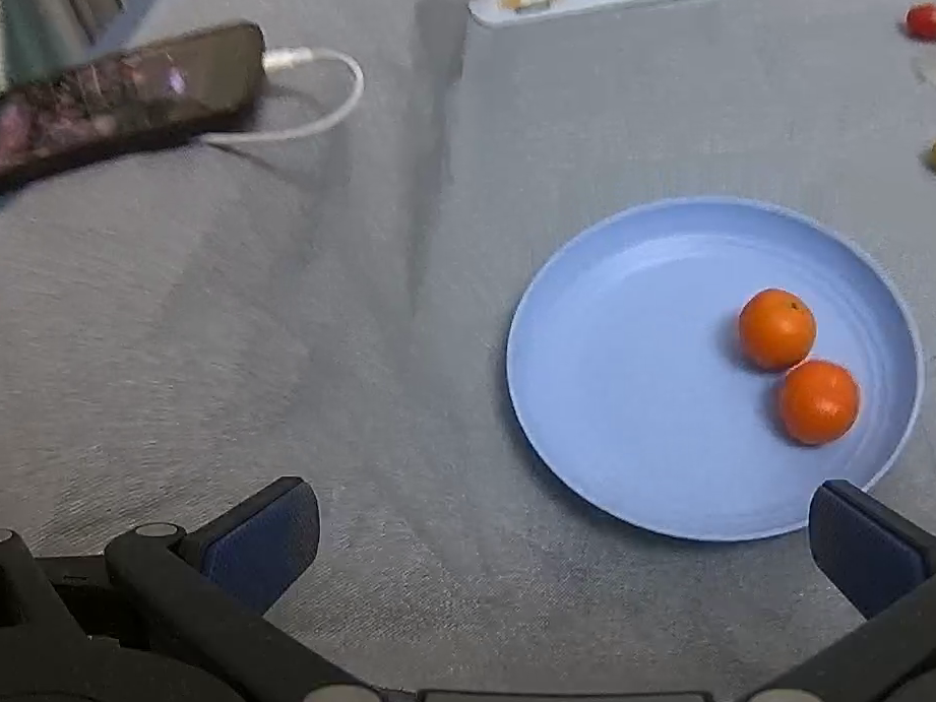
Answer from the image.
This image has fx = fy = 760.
### Before I pick it up, is the blue plate wider than 11 cm?
Yes.

### How far are the phone at (159,93) and the grey cloth at (170,332) from each other?
12.2 cm.

### Of the two, the blue plate and the grey cloth at (170,332), which is closest to the camera?
The grey cloth.

